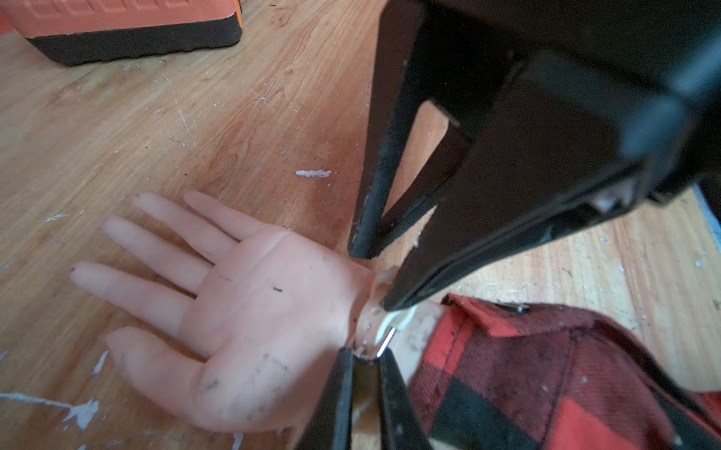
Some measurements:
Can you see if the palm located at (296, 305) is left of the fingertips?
yes
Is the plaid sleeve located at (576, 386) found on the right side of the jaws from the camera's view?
yes
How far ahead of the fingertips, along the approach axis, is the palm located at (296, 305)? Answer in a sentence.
Ignoring sideways offset, the palm located at (296, 305) is ahead of the fingertips along the gripper's axis by 0.9 in.
